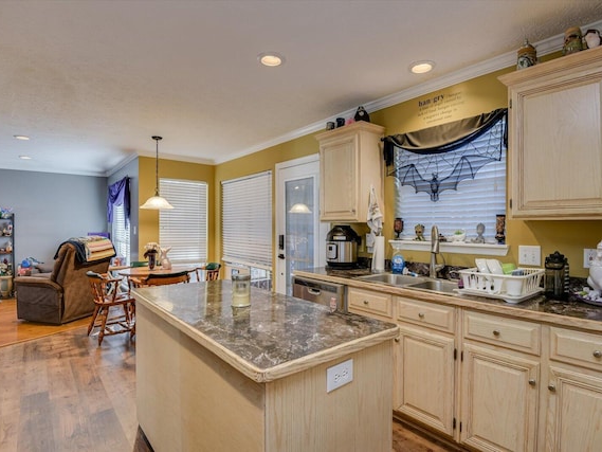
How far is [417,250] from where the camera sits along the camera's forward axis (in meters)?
2.87

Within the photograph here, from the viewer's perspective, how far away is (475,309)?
75.7 inches

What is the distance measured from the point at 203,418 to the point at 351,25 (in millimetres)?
2138

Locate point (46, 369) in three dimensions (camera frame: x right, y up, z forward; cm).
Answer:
(-240, -135, 330)

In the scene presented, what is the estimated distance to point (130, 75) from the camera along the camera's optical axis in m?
2.68

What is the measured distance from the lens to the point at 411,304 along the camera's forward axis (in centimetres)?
225

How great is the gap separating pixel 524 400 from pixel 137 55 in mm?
3099

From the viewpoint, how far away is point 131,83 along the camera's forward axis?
282 centimetres

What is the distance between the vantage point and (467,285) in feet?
6.82

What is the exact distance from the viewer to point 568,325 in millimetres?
1564

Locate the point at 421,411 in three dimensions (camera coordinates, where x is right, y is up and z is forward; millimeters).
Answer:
(771, -1182, 2192)

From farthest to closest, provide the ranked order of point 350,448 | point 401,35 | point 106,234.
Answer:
point 106,234 > point 401,35 > point 350,448

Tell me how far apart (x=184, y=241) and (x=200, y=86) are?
3.51 m

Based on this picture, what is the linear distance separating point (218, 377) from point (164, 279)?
2819 mm

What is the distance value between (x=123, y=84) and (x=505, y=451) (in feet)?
11.8

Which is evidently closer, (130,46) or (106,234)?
(130,46)

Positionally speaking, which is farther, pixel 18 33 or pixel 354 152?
pixel 354 152

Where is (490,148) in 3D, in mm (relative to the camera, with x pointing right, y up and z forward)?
(1351, 550, 2436)

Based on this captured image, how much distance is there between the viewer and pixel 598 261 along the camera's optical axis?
1767 mm

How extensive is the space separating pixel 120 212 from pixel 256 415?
21.5 ft

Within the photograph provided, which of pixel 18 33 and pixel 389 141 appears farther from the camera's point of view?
pixel 389 141

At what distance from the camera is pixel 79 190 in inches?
299

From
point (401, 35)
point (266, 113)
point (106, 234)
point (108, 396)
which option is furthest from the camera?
point (106, 234)
